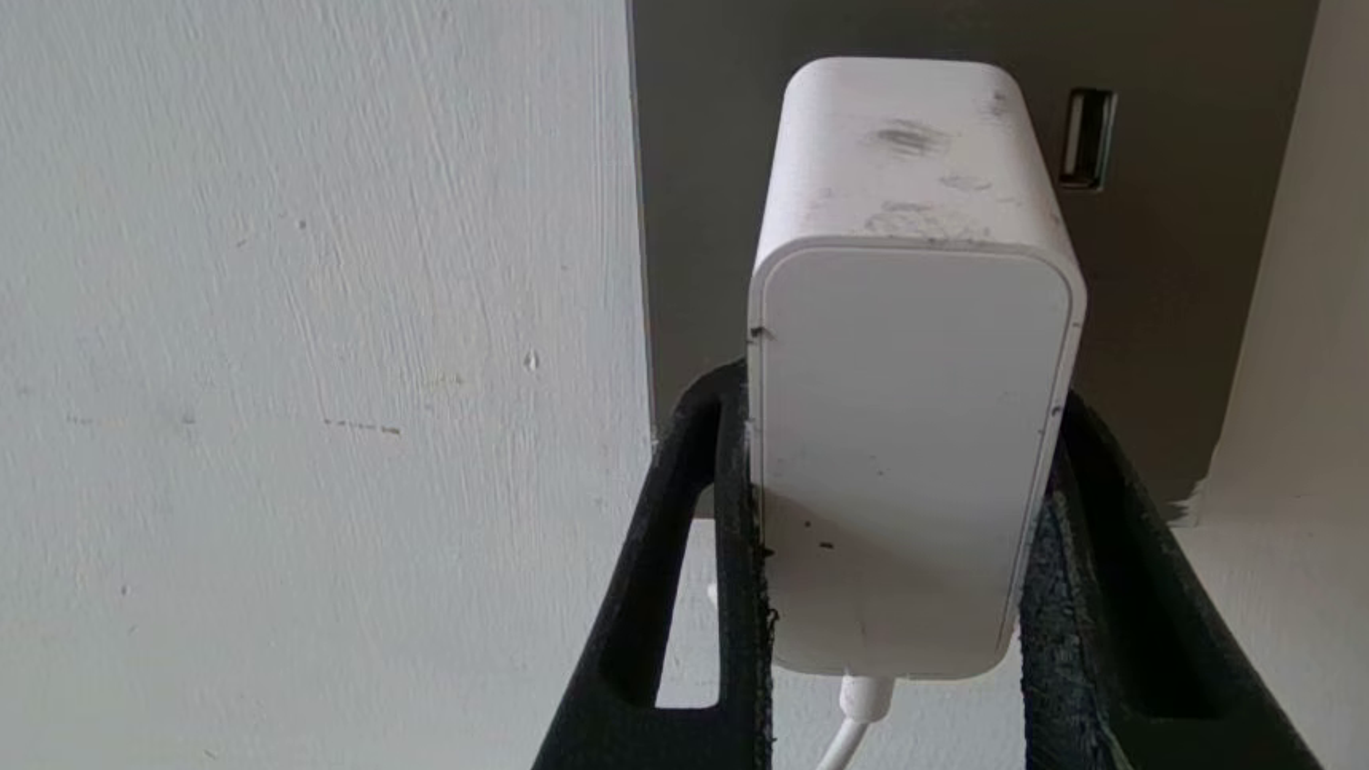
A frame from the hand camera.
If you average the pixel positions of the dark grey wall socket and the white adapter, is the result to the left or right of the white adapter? right
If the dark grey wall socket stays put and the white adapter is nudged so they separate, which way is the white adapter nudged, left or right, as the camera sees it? left
